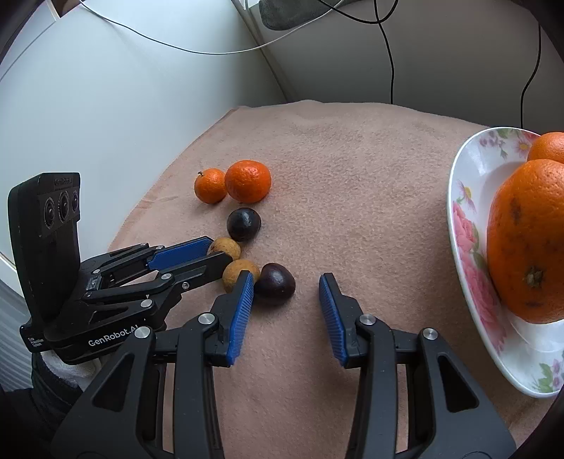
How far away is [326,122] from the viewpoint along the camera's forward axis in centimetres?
21.5

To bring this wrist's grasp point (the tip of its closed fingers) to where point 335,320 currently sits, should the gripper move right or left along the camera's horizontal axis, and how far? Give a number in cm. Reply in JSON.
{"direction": "right", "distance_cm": 2.0}

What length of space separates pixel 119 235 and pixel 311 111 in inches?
13.31

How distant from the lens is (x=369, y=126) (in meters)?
0.183

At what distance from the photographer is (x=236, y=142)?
10.95 inches

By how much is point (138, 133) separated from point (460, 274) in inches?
15.28

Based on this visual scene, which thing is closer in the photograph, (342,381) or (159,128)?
(342,381)

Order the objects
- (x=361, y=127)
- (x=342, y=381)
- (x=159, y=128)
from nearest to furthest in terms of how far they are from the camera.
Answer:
(x=342, y=381)
(x=361, y=127)
(x=159, y=128)

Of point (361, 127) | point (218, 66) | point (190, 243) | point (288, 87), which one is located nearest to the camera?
point (190, 243)

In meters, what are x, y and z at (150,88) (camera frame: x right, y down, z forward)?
(-0.208, -0.209, 0.244)

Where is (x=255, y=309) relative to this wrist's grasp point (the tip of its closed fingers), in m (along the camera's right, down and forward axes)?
(-0.019, 0.019, 0.002)

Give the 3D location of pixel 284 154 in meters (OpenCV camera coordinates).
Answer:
(0.001, -0.069, 0.212)

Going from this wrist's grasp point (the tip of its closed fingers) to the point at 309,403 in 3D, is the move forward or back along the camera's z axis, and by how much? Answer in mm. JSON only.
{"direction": "back", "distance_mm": 46}

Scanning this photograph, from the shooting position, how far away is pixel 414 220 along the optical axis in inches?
4.68

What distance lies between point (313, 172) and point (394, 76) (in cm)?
25.6

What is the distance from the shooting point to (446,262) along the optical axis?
9.6cm

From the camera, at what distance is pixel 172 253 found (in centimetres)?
15.8

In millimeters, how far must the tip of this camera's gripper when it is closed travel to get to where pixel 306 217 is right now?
52

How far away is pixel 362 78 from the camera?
0.297 m

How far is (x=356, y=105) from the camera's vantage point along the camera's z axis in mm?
216

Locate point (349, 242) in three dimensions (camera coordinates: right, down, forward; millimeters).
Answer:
(42, 12, 132)

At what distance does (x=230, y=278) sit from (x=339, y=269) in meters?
0.067

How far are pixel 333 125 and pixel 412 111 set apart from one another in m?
0.090

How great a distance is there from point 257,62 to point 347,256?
44.8cm

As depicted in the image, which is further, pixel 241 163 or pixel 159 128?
pixel 159 128

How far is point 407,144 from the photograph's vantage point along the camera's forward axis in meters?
0.155

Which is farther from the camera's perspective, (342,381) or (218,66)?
(218,66)
